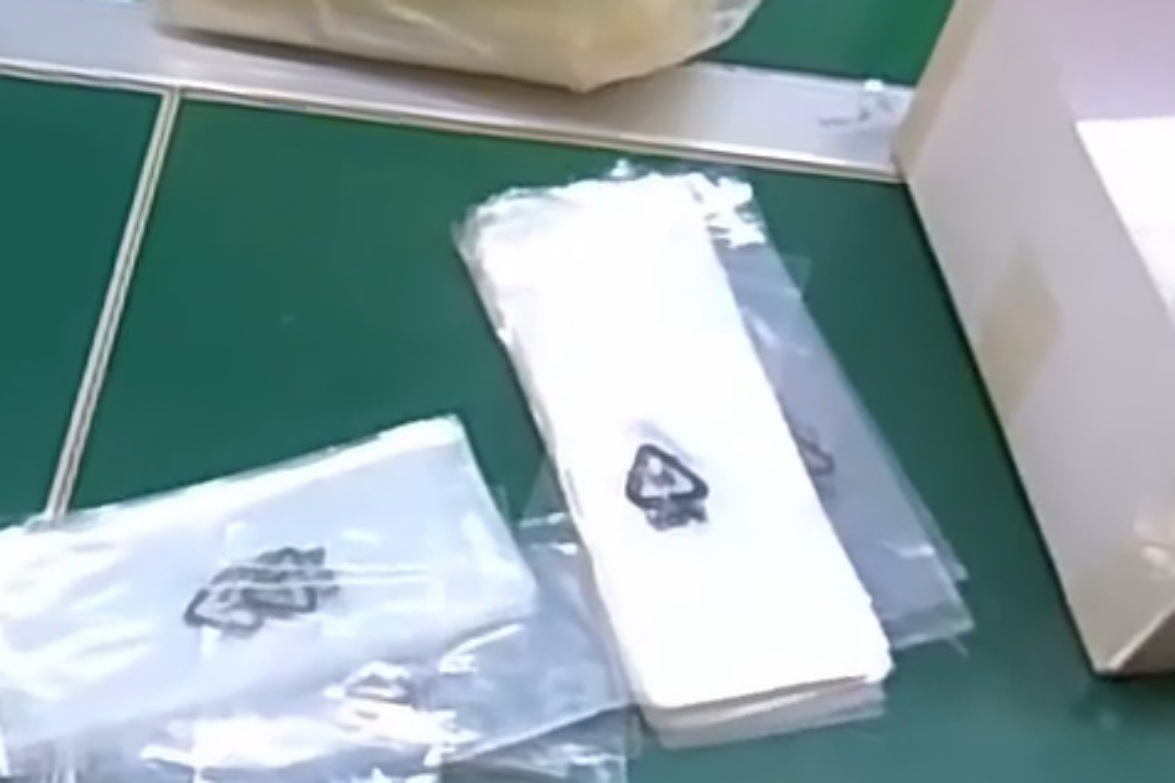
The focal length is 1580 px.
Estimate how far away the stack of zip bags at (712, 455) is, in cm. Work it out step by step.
Opposite edges: (617, 173), (829, 722)
Real span ≈ 17.3 cm
Span in pixels = √((829 − 617)² + (722 − 173)²) = 589 px
Distance = focal length × real span / span in pixels = 1580 × 17.3 / 589 = 46.4 cm
